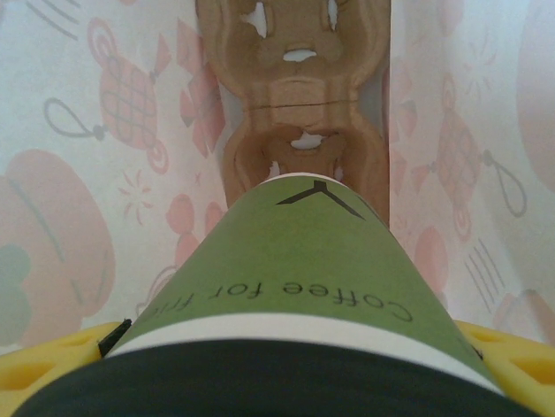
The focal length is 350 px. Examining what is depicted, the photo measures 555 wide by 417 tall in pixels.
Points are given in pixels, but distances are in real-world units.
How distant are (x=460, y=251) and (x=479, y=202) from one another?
0.026 meters

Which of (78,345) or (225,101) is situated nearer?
(78,345)

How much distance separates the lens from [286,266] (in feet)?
0.221

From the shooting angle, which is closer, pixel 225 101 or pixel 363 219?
pixel 363 219

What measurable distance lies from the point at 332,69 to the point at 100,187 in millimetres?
163

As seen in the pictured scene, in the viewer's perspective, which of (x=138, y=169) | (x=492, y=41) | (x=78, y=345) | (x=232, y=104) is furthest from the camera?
(x=232, y=104)

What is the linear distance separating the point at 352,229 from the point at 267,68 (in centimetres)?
18.0

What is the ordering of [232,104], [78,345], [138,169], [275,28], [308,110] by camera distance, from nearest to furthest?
[78,345]
[138,169]
[308,110]
[275,28]
[232,104]

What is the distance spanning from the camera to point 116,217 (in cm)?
13.6

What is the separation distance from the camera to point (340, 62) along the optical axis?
230 millimetres

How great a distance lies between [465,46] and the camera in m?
0.115

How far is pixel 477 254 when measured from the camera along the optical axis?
0.126 metres

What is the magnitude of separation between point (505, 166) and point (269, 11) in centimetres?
19.3

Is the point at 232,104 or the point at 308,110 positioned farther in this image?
the point at 232,104

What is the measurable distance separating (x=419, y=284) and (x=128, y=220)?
0.115 m

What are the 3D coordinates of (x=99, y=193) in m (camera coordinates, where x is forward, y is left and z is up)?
(0.129, 0.067, 0.006)

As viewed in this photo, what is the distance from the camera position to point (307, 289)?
2.40 inches

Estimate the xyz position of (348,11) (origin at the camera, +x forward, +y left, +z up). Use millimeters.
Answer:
(211, -44, 121)

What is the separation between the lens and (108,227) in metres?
0.132

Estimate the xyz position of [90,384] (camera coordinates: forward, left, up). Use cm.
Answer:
(5.1, 2.8, -2.6)

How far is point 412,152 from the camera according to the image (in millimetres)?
188

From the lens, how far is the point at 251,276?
65mm

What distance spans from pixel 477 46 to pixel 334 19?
0.148 m
